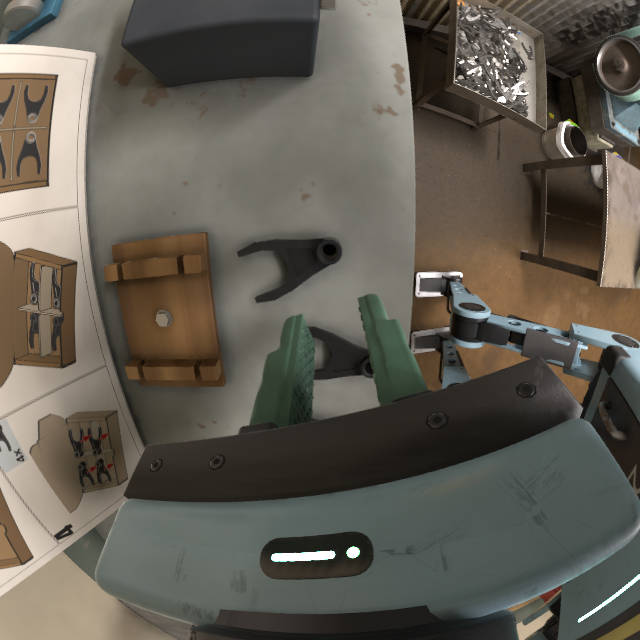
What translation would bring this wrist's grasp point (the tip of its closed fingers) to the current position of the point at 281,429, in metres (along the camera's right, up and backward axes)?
(-0.017, -0.025, 0.085)

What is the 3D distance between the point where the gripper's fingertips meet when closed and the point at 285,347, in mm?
37

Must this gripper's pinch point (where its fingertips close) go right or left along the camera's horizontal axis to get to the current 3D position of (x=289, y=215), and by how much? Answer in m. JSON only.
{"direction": "left", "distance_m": 0.029}

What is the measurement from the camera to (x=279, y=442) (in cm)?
6.4

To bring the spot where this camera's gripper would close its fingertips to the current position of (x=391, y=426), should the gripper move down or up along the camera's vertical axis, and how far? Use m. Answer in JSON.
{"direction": "down", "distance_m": 0.021}

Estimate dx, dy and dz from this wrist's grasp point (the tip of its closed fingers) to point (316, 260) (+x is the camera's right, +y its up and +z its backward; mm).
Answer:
(-10, 41, -46)

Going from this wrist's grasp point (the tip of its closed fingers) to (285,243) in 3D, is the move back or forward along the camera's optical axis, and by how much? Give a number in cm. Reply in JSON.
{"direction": "forward", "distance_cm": 4.2}

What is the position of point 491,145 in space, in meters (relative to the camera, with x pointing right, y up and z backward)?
(0.671, 0.683, -0.908)

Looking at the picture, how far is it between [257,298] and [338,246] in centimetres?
6.8

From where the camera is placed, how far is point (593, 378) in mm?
436

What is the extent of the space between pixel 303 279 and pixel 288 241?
0.028m

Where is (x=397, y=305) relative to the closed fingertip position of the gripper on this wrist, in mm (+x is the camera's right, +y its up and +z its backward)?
(51, 12, -72)

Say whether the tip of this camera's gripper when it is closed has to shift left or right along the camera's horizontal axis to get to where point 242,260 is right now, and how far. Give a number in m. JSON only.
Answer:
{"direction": "left", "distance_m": 0.063}

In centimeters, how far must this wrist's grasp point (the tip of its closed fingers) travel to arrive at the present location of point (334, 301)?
6.9

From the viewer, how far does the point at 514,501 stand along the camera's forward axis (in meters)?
0.034

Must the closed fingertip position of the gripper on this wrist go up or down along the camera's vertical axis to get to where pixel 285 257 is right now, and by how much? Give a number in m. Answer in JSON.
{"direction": "up", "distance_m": 0.043}

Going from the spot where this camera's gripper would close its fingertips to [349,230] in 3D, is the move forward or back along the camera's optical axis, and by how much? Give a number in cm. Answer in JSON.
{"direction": "forward", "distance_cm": 5.2}

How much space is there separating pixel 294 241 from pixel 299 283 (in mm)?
29

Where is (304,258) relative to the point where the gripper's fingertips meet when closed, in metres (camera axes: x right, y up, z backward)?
(-0.018, 0.042, -0.047)

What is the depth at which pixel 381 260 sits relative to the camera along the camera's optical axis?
21.3cm
